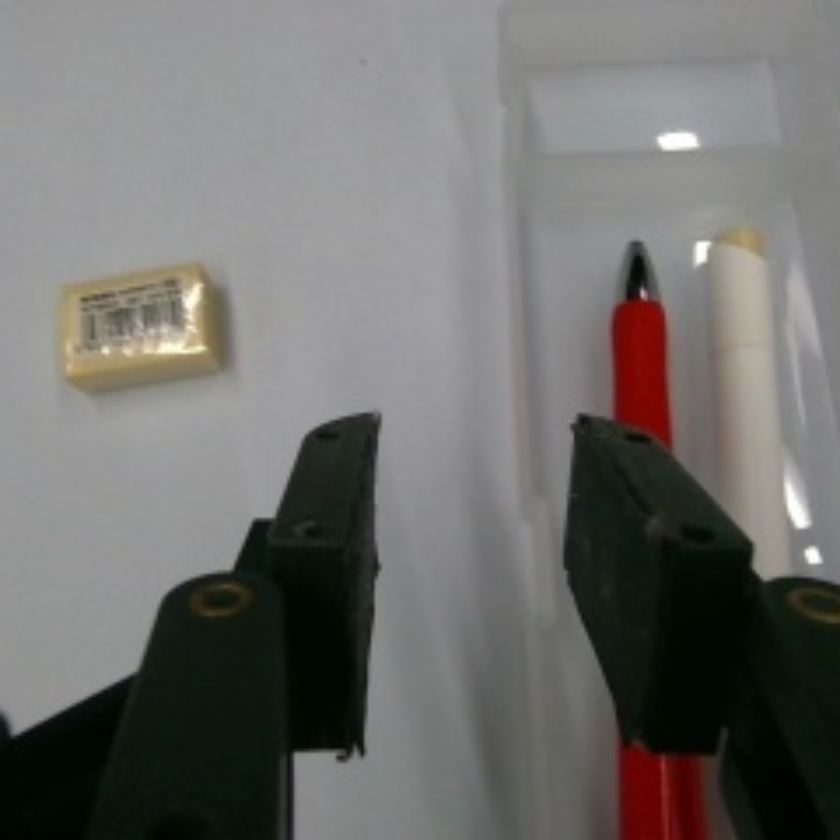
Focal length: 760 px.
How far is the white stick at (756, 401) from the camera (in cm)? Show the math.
Real span ≈ 1.2 cm
Endpoints: (719, 405), (778, 400)
Apparent span = √((778 − 719)² + (405 − 400)²) = 59 px
Depth = focal length × real span ÷ apparent span = 760 × 1.2 ÷ 59 = 15.5 cm
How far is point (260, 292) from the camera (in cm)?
17.9
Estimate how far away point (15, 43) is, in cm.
20.7
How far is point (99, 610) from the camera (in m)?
0.160
